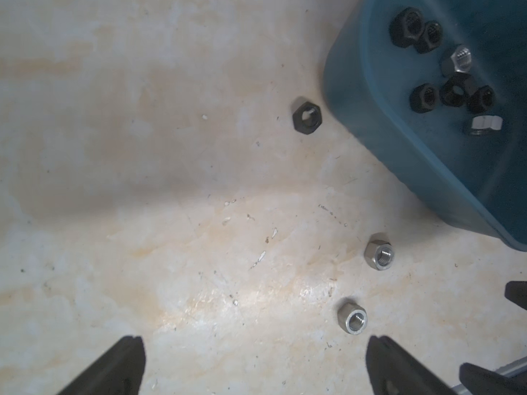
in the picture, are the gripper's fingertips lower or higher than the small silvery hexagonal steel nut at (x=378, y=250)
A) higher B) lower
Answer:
B
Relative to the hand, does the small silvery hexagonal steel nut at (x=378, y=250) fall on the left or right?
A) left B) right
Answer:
B
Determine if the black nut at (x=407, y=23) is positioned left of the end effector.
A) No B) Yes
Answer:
A
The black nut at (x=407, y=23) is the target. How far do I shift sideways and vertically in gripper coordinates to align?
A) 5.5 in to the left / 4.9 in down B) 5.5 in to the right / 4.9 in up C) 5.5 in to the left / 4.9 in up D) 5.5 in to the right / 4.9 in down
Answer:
B
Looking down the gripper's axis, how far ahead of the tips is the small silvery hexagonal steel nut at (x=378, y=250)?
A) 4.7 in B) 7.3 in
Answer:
A
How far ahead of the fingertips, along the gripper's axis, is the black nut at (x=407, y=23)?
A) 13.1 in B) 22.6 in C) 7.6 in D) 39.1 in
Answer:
C
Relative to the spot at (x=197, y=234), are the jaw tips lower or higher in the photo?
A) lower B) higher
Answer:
A
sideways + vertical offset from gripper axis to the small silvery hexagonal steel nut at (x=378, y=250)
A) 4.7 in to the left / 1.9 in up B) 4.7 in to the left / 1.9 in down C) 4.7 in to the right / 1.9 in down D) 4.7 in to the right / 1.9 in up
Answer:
C
